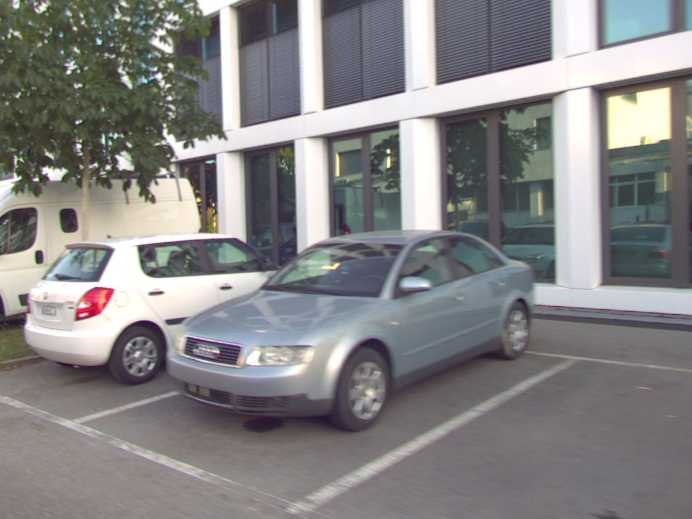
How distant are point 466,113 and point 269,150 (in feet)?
16.3

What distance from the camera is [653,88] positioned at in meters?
9.12

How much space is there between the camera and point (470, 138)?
15.7 meters

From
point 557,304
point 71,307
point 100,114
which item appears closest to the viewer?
point 71,307

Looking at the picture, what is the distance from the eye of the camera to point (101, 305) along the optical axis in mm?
5728

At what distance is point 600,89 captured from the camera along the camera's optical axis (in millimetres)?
9580

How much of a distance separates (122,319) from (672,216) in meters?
7.59

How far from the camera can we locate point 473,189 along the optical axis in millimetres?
16179

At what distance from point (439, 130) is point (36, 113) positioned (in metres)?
6.86

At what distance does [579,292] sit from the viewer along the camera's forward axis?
9.53m

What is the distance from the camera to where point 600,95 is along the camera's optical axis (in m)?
9.56

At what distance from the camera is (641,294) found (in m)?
9.02

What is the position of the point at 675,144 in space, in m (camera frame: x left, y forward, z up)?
(-4.51, 8.96, 1.55)

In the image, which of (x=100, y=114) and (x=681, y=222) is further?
(x=681, y=222)

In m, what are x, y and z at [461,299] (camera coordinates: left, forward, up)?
(-1.02, 5.69, -0.34)

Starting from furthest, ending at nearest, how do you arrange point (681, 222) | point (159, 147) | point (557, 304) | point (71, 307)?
point (557, 304)
point (681, 222)
point (159, 147)
point (71, 307)

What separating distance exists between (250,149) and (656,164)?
322 inches

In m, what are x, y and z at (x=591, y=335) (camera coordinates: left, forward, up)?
(-2.93, 7.81, -0.89)

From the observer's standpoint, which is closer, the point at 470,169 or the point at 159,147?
the point at 159,147

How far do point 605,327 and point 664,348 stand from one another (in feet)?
4.33

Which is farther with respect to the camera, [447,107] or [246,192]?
[246,192]

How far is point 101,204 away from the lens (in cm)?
1042

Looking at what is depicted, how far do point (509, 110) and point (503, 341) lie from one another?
5.25 metres
